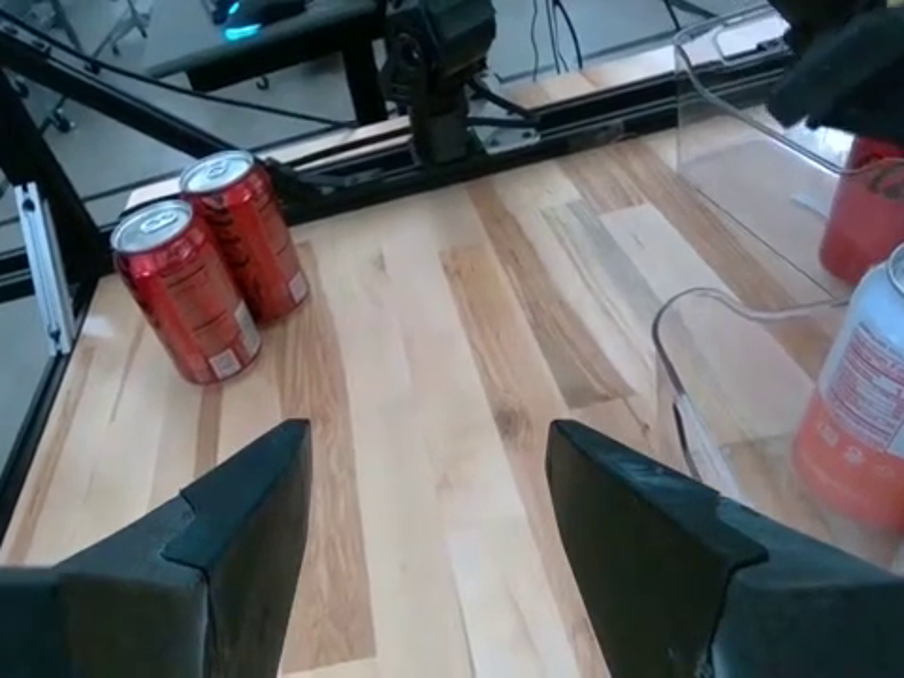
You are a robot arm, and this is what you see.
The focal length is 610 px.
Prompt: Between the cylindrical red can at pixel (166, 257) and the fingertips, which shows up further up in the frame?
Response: The cylindrical red can at pixel (166, 257) is further up in the frame.

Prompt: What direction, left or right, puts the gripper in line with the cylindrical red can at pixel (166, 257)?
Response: Left, I think.

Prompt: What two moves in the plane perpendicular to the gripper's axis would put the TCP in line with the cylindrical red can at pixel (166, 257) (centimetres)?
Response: It's 13.6 cm left and 2.6 cm down in the gripper's frame.

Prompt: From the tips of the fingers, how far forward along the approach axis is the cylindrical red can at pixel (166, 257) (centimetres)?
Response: The cylindrical red can at pixel (166, 257): 27.2 cm.

